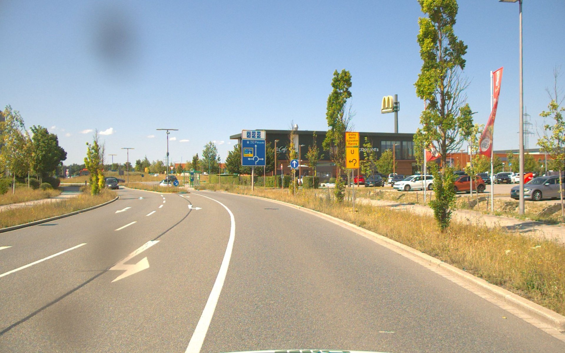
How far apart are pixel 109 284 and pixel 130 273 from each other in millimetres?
761

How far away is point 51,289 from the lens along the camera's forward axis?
255 inches

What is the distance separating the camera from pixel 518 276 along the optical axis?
6729 mm

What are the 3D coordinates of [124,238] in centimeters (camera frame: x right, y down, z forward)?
(-422, 159, 1228)

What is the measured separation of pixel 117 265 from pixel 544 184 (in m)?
29.0

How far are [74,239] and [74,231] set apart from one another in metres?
2.37

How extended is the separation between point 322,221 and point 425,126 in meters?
6.40

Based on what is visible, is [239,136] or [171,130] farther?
[171,130]

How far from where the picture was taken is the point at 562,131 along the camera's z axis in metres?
20.3

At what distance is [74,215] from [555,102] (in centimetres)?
2200

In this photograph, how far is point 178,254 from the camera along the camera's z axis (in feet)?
31.1

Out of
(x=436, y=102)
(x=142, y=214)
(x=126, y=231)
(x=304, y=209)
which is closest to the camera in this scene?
(x=436, y=102)

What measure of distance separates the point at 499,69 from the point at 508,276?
18.2 meters

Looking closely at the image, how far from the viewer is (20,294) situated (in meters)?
6.31

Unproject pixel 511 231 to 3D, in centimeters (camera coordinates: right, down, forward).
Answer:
(606, 148, 1284)

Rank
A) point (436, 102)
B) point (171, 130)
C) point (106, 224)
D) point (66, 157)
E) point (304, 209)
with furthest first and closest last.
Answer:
point (66, 157) → point (171, 130) → point (304, 209) → point (106, 224) → point (436, 102)

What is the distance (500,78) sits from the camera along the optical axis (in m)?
22.5

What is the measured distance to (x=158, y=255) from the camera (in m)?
9.33

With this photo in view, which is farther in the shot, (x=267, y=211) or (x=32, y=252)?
(x=267, y=211)

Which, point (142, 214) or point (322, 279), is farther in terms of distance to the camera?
point (142, 214)

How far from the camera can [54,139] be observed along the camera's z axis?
68.7 metres

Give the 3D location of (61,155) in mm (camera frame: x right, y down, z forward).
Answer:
(-30812, -2401, 64894)

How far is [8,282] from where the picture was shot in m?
7.03
